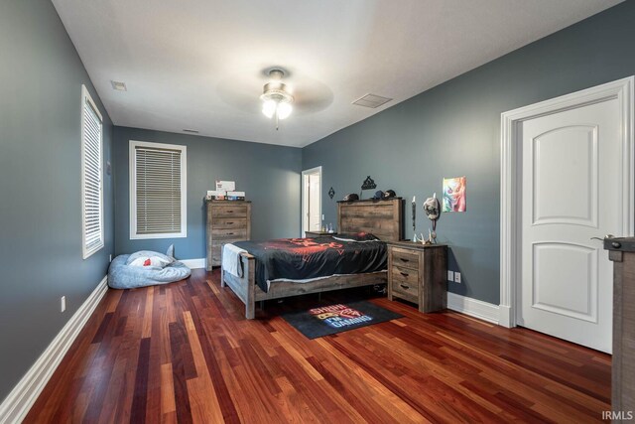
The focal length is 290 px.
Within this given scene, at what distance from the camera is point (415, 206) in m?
3.82

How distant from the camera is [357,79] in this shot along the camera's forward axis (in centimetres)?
334

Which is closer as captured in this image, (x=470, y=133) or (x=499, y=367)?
(x=499, y=367)

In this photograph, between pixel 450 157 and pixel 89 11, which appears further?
pixel 450 157

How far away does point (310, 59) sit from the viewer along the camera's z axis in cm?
286

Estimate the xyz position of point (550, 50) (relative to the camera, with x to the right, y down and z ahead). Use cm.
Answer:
(205, -143, 253)

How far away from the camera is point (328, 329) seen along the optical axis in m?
2.75

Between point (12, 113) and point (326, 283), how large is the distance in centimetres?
292

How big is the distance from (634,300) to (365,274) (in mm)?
2626

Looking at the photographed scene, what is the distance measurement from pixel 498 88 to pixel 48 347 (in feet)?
14.4

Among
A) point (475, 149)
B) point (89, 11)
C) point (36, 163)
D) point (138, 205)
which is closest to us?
point (36, 163)

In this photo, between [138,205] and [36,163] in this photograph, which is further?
[138,205]

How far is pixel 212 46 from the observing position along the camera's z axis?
2.64 m

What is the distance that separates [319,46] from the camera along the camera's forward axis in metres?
2.64

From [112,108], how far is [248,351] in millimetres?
4151

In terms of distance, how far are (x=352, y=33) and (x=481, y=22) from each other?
1048 mm

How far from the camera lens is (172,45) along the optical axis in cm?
264

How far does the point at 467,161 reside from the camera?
3.18 m

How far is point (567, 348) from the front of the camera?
2373 mm

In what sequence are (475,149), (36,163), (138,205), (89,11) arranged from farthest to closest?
1. (138,205)
2. (475,149)
3. (89,11)
4. (36,163)

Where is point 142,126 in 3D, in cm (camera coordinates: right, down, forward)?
(-319, -155, 523)

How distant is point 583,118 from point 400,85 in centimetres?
182

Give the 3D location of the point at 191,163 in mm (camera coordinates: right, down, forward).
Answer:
(-2526, -979, 5777)
